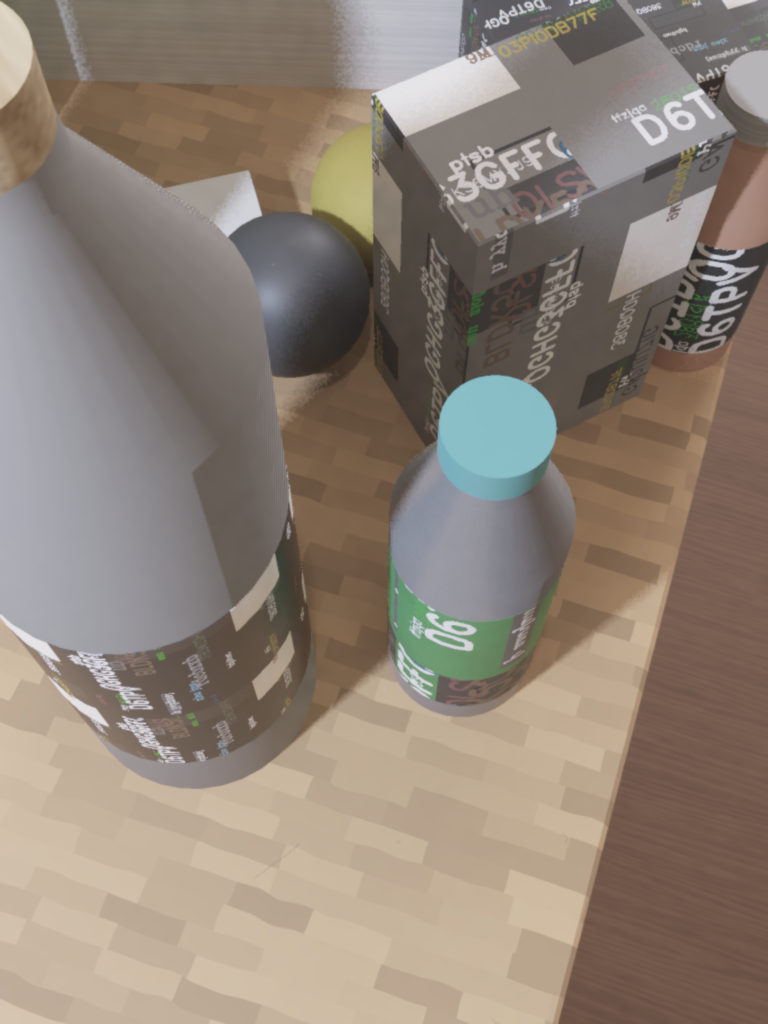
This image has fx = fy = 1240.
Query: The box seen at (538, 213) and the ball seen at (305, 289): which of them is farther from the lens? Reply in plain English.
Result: The ball, by depth.
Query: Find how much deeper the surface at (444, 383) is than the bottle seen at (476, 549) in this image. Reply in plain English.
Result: 10.9 centimeters, approximately.
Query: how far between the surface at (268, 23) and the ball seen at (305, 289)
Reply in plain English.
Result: It's about 16.3 centimeters.
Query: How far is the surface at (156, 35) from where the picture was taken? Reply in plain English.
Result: It's 57.1 centimeters away.
